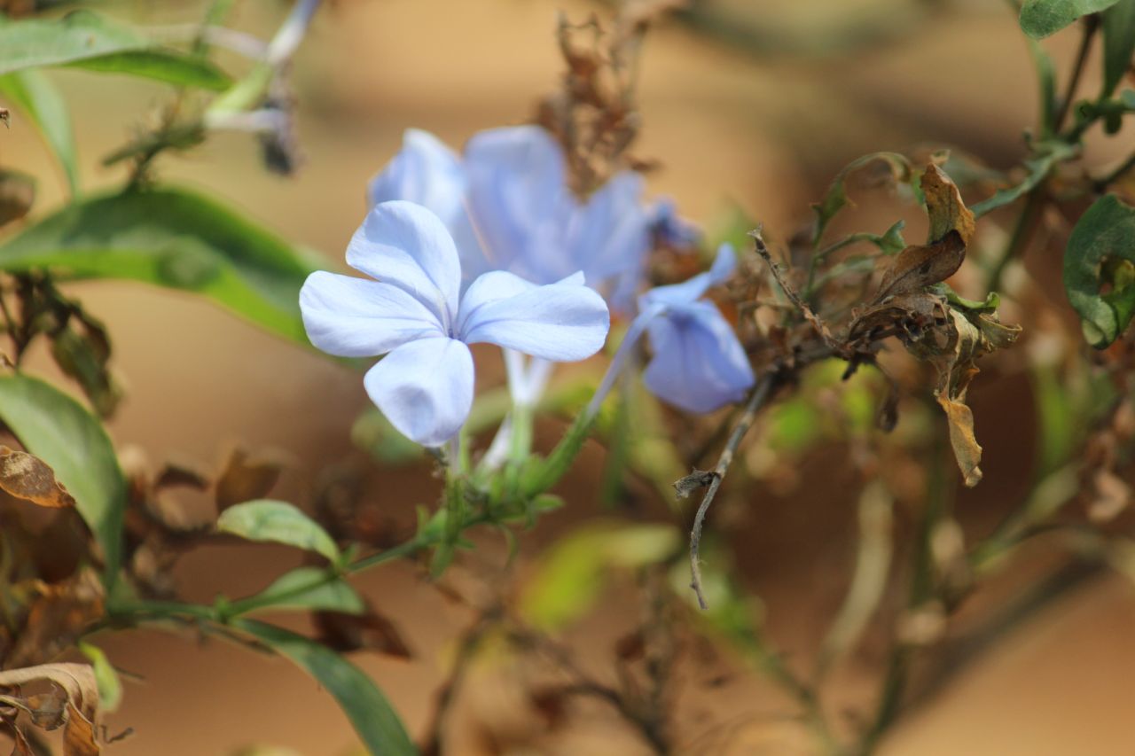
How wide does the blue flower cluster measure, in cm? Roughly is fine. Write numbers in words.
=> four centimetres
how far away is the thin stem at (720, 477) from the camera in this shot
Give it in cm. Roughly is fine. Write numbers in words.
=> fourteen centimetres
